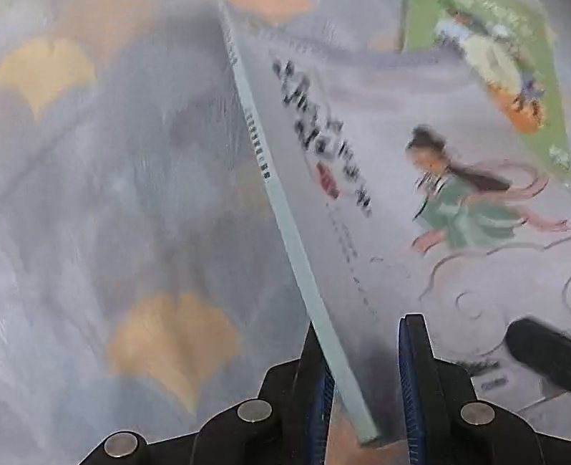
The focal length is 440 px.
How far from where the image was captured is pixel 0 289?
0.515 feet

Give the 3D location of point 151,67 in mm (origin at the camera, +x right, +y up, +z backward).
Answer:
(-73, 83, -211)

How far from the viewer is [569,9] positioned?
0.478 metres

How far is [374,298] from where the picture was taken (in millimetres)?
133

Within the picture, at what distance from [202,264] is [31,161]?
0.094 meters

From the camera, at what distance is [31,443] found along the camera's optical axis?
0.467 ft

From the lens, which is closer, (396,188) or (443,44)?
(396,188)

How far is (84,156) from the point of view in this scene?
0.612ft

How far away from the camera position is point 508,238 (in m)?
0.171

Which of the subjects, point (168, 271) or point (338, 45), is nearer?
point (168, 271)

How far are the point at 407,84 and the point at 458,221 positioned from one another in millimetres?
89

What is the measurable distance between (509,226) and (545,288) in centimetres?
3.3

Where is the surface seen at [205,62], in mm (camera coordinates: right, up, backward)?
(-46, 90, -224)

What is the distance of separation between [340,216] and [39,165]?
138mm

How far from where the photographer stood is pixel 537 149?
29.8 cm

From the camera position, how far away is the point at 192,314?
0.606 ft

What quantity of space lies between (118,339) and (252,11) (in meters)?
0.198

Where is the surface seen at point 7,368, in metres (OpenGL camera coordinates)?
(-0.117, -0.055, -0.149)

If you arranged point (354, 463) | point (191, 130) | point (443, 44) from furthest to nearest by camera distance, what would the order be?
point (443, 44) > point (191, 130) > point (354, 463)

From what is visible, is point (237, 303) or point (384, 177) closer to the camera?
point (384, 177)

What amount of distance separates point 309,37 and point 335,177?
0.457ft

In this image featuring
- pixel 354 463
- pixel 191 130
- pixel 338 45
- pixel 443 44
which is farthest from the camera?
pixel 443 44

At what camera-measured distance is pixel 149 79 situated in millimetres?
209
